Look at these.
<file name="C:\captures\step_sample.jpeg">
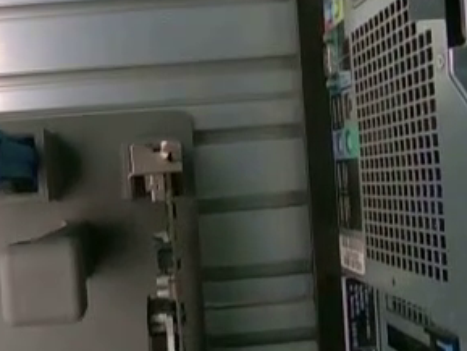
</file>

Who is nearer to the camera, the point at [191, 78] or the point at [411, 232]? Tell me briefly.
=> That would be the point at [411, 232].
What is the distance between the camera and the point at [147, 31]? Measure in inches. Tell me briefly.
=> Estimated at 14.4 inches.
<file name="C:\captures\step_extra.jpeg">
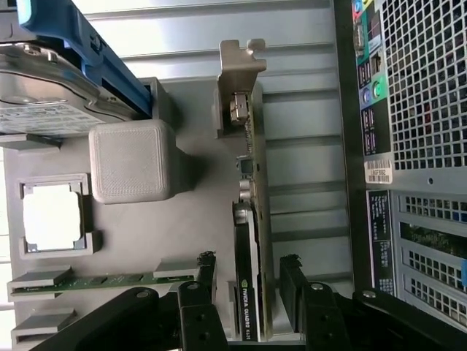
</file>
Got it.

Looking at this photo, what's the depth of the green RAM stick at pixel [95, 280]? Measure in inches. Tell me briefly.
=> Roughly 8.8 inches from the viewpoint.
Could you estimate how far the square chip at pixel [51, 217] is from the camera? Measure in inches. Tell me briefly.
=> It's roughly 8.7 inches from the lens.
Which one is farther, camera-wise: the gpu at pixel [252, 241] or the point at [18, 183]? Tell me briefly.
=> That would be the point at [18, 183].
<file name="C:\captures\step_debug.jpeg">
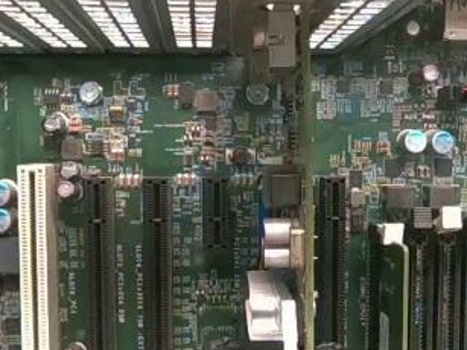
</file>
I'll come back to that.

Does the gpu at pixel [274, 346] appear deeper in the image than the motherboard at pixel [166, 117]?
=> no
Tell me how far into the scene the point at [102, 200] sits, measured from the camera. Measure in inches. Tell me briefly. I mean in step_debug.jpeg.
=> 8.3 inches, roughly.
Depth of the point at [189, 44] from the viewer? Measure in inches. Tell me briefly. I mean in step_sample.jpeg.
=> Roughly 14.5 inches.
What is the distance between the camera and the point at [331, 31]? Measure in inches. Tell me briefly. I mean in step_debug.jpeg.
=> 6.9 inches or so.
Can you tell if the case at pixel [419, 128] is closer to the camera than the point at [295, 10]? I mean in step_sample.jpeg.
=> yes
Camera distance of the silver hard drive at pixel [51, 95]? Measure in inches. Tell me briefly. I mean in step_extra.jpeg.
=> 5.0 inches.
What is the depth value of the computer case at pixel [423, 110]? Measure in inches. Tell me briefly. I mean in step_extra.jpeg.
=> The depth is 6.2 inches.
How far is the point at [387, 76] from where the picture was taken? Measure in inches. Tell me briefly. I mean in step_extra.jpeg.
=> The camera is 7.4 inches from the point at [387, 76].
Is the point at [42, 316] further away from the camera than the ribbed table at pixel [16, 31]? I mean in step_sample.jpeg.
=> no
